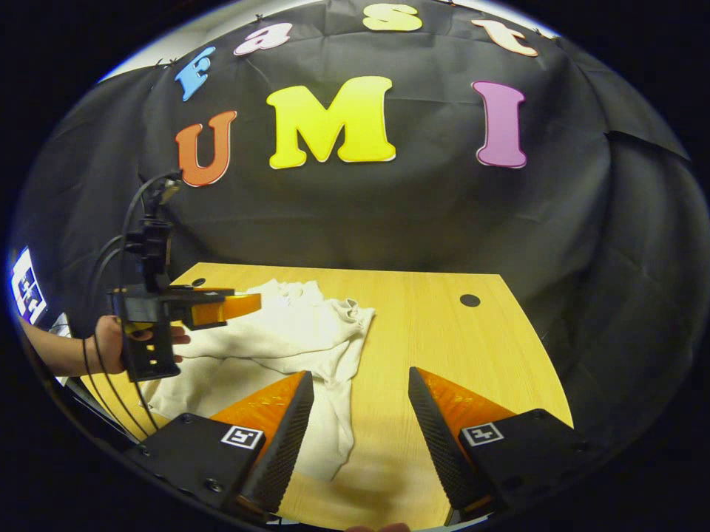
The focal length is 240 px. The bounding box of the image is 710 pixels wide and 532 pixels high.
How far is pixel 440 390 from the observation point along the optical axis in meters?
0.107

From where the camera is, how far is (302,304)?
1.907ft

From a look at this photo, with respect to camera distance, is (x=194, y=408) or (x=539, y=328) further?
(x=539, y=328)

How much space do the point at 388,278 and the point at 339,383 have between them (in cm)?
39.9

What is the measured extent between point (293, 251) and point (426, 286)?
44.0 centimetres

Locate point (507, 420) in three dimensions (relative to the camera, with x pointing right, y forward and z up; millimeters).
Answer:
(61, 60, -71)

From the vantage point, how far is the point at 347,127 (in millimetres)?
529

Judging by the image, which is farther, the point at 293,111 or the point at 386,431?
the point at 293,111

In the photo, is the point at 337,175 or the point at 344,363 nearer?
the point at 344,363

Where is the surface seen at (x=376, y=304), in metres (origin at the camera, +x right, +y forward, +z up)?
(0.052, 0.574, -0.106)

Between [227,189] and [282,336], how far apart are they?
1.909 ft

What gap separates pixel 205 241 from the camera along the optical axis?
2.672 feet

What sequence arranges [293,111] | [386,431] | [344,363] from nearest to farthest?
[386,431], [344,363], [293,111]

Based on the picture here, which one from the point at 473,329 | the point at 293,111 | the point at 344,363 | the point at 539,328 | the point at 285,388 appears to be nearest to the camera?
the point at 285,388

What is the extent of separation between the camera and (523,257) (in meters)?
0.627

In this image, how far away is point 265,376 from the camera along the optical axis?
0.362 m

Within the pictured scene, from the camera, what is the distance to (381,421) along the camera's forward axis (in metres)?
0.281

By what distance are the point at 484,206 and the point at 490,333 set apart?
1.294ft

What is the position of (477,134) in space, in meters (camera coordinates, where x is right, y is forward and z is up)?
(0.320, 0.476, 0.401)

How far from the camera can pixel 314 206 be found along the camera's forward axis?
67.0 centimetres

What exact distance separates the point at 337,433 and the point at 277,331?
284 millimetres

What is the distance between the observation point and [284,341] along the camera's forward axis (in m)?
0.447

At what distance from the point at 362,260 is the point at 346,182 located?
275mm
